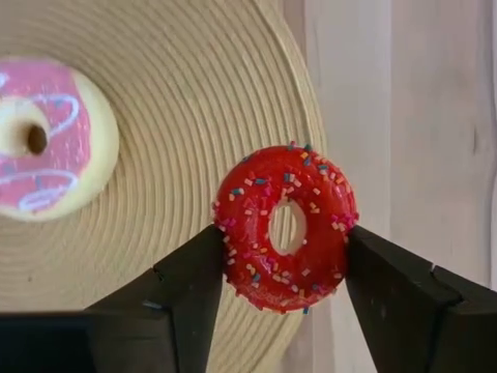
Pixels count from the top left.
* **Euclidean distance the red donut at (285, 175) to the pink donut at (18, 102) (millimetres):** 140
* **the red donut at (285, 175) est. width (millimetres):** 40
